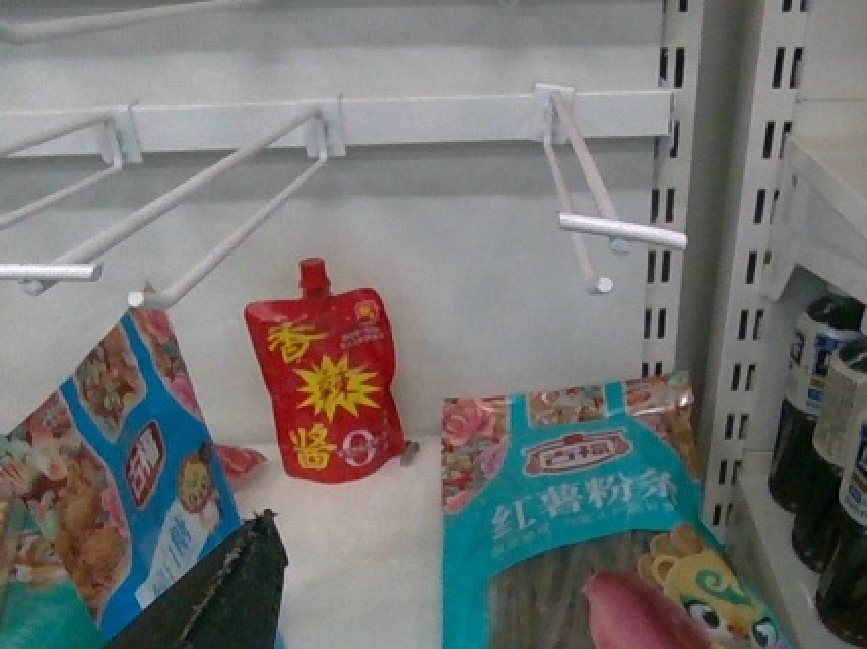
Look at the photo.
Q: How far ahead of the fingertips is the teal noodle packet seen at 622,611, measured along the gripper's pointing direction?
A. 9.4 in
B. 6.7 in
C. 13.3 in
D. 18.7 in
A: A
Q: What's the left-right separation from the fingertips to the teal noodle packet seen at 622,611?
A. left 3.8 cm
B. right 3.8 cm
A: B
